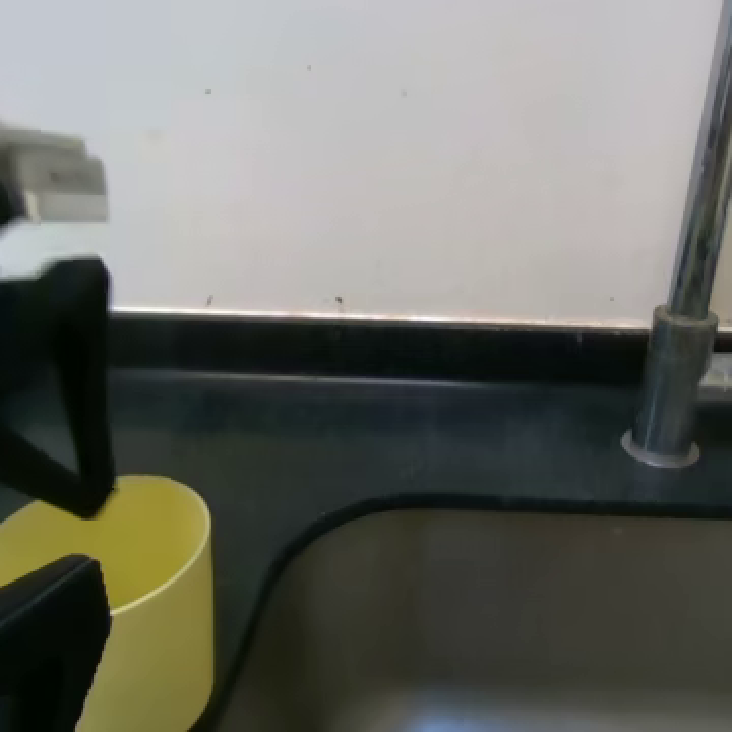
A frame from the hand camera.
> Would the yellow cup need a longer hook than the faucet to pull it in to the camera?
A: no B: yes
A
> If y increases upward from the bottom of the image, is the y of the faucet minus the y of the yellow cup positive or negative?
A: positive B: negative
A
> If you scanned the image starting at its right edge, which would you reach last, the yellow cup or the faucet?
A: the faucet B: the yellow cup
B
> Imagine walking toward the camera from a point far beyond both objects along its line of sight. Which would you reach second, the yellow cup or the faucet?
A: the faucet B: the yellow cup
B
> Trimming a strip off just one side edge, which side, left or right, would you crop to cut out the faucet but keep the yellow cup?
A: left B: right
B
